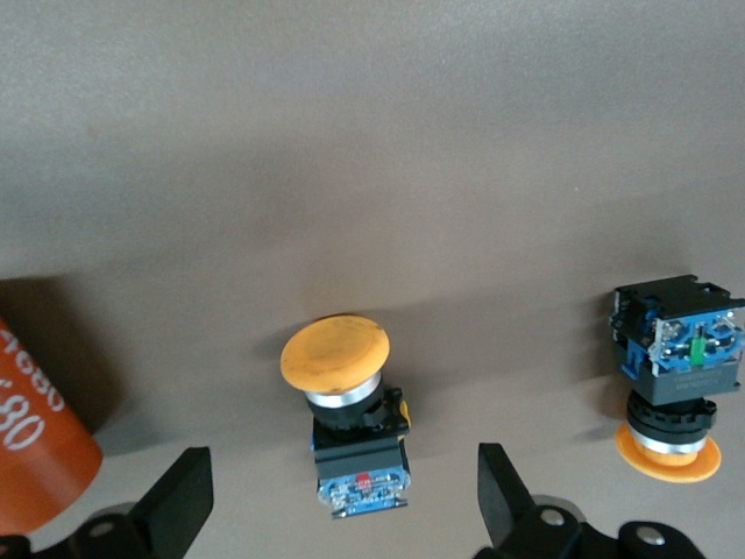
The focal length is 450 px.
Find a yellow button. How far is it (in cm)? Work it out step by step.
Pixel: (338, 352)
Endpoints: (285, 379), (383, 330)
Apparent size = √((383 − 285)² + (379 − 330)²) = 110 px
Physical size ≈ 3.8 cm
Distance = focal length × physical size / apparent size = 450 × 3.8 / 110 = 15.5 cm
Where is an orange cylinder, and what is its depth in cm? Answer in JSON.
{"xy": [50, 457], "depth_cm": 16.0}
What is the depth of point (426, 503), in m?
0.225
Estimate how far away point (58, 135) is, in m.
0.140
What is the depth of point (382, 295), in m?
0.174
